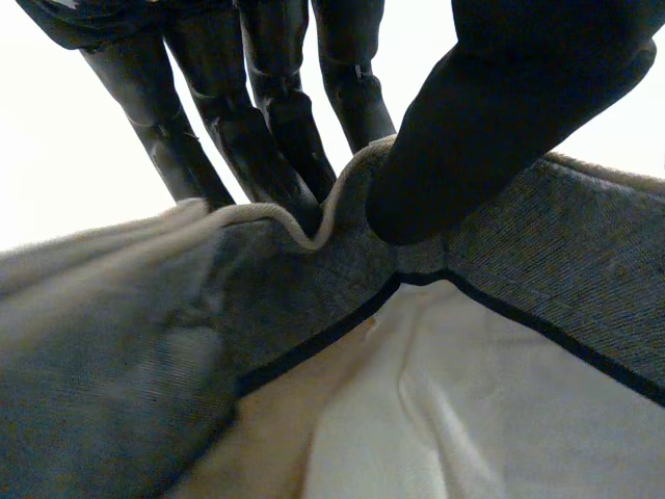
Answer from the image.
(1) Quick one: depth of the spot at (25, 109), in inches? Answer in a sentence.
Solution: The z-distance from the camera to the spot at (25, 109) is 21.6 inches.
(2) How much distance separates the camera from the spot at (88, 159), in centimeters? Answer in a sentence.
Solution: The spot at (88, 159) appears at a camera distance of 57.9 centimeters.
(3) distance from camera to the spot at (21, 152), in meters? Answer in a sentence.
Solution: The spot at (21, 152) sits 0.532 meters from the camera.
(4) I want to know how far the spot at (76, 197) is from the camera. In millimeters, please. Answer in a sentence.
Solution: From the lens, the spot at (76, 197) is about 556 millimeters away.
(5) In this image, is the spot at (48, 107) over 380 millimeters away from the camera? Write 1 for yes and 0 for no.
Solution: 1
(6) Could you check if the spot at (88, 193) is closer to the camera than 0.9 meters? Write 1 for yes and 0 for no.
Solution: 1
